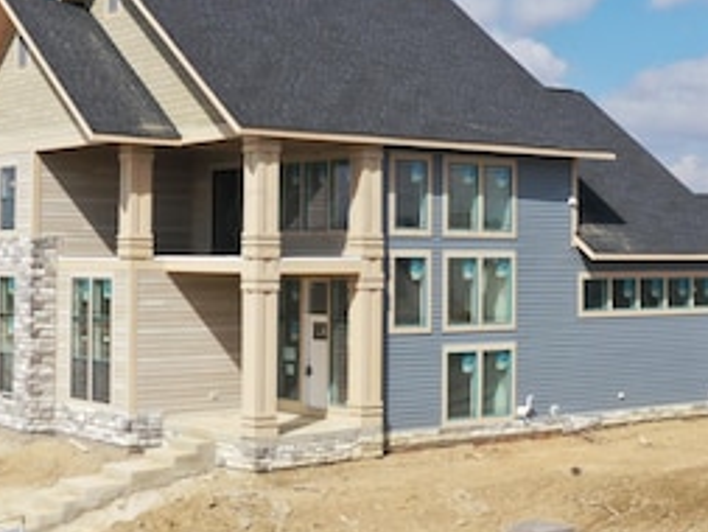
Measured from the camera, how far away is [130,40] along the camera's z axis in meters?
31.0

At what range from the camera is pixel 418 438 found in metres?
29.4

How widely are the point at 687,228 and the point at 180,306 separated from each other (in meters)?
14.8

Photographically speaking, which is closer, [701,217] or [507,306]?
[507,306]

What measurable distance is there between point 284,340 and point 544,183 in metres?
7.32

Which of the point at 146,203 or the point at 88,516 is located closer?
the point at 88,516

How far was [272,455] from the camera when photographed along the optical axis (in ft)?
88.3

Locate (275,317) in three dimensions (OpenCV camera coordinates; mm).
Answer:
(-1606, 1058, 27584)

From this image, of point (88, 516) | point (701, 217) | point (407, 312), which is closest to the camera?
point (88, 516)

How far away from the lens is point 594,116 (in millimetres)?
37466

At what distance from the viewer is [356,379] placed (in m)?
28.5

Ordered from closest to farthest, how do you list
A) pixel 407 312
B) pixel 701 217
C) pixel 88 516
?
pixel 88 516, pixel 407 312, pixel 701 217

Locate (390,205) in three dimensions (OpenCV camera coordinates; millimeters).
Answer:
(803, -1324, 29086)

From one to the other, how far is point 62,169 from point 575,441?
1375cm

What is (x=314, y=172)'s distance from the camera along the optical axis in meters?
30.0

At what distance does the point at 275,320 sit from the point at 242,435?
244cm

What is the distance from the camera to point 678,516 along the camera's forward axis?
23063mm

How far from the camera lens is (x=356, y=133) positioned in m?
28.0

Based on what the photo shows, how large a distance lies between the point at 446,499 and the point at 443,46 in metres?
13.5

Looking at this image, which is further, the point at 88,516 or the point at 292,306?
the point at 292,306

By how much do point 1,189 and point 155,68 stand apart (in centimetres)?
571

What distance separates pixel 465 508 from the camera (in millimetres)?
23971

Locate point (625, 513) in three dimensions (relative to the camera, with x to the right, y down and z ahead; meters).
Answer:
(4.79, 4.36, 23.47)
